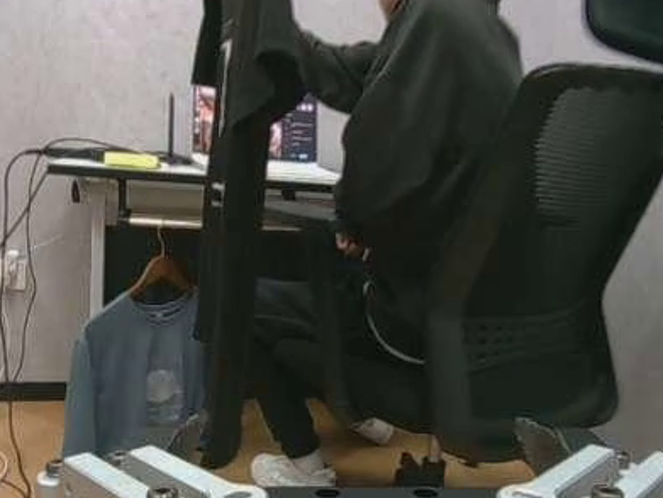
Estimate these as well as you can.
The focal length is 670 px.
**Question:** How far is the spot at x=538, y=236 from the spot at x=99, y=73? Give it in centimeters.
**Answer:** Approximately 140.8 cm

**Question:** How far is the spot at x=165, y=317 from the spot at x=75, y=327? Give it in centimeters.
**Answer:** Approximately 57.0 cm

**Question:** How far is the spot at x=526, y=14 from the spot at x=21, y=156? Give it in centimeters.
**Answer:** Approximately 153.0 cm

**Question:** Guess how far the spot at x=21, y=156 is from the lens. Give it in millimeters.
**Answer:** Approximately 1880 mm

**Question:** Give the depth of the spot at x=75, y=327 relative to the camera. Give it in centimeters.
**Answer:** Approximately 197.4 cm

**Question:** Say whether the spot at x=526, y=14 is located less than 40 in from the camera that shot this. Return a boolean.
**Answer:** False

